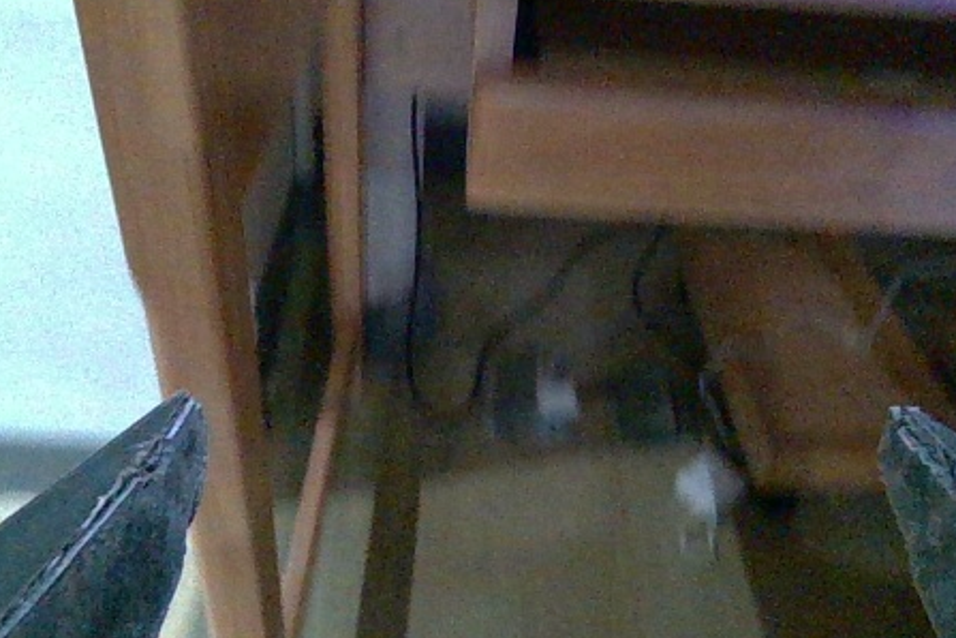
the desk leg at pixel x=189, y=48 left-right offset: Left: 102 mm
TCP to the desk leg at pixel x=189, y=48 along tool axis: 208 mm
